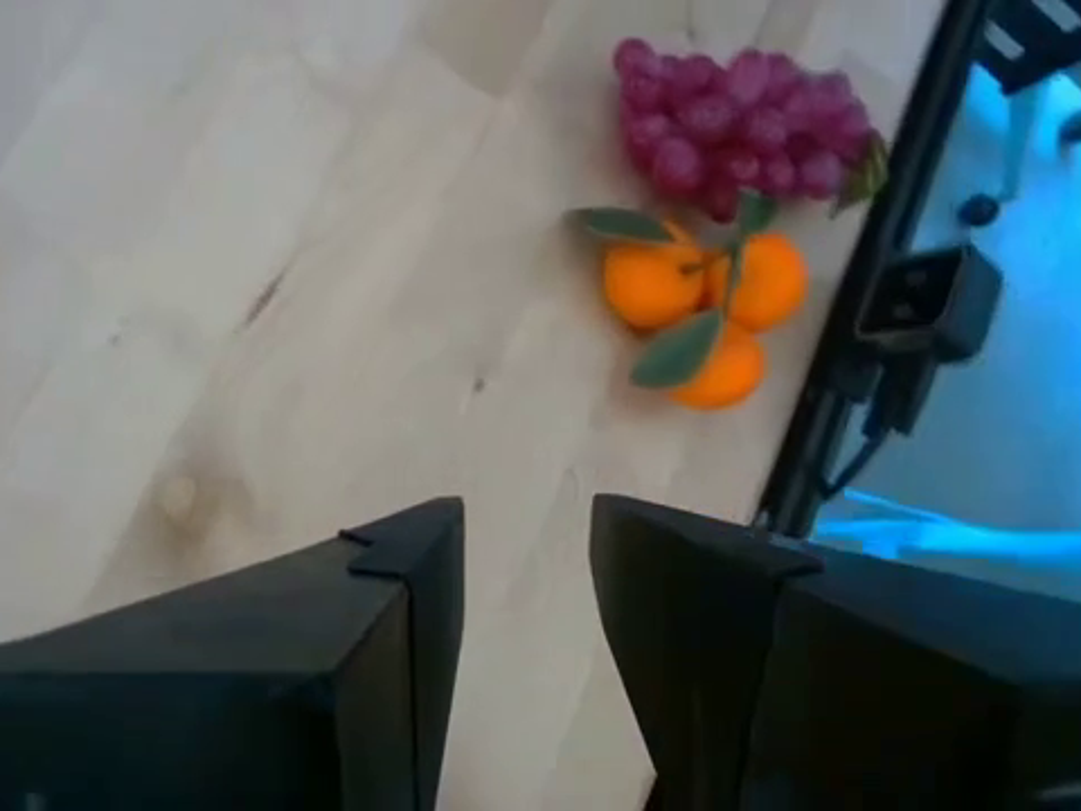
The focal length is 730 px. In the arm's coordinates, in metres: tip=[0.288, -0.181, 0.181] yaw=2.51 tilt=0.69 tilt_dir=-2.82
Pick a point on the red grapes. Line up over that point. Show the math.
Red grapes: at (742, 113)
Where the gripper would land: (521, 539)
Offset right in the image ≈ 0.160 m
Offset up in the image ≈ 0.171 m
Image right, in the arm's axes = (cos(yaw), sin(yaw)) = (cos(2.51), sin(2.51)) = (-0.807, 0.590)
Image up, in the arm's axes = (-sin(yaw), cos(yaw)) = (-0.590, -0.807)
Move = offset right * image right + offset up * image up = 0.160 * (-0.807, 0.590) + 0.171 * (-0.590, -0.807) = (-0.230, -0.044) m
New position = tip + move = (0.288, -0.181) + (-0.230, -0.044) = (0.058, -0.225) m
Distance to move = sqrt((-0.230)^2 + (-0.044)^2) = 0.234 m
Lined up to begin with (within 0.02 m)? 0.234 >= 0.02, so no
